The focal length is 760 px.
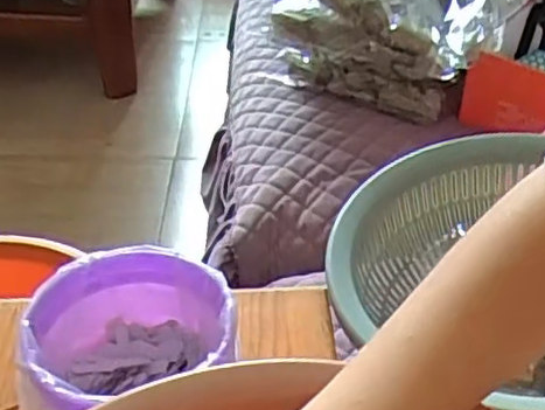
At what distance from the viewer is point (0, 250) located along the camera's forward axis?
2.801 feet

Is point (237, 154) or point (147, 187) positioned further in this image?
point (147, 187)

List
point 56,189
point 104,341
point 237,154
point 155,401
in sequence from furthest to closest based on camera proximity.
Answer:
point 56,189 → point 237,154 → point 104,341 → point 155,401

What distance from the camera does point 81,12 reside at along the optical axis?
164.6 cm

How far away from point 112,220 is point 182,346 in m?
1.121

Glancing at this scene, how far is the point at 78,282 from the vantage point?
437 mm

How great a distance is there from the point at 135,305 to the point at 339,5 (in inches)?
19.90

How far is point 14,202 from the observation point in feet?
4.956

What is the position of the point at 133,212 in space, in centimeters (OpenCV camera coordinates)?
(-28.0, 1.6, 158.6)

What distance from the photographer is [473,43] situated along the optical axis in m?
0.796

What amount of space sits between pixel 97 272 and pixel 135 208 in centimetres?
116.5

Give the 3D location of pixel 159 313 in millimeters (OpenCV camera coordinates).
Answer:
(-68, 66, 468)

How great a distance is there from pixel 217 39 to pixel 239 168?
1079 mm

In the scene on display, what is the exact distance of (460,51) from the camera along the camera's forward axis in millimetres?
806

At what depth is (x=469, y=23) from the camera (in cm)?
79.8

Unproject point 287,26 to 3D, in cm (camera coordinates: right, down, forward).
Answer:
(2.0, -21.2, 91.9)

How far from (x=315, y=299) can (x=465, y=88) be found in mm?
391

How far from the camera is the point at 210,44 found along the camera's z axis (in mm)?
1880

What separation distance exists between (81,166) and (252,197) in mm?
833

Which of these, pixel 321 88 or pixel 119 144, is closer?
pixel 321 88

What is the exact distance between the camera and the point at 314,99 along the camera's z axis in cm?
92.9

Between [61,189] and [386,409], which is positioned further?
[61,189]

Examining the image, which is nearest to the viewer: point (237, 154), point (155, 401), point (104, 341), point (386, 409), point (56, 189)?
point (386, 409)
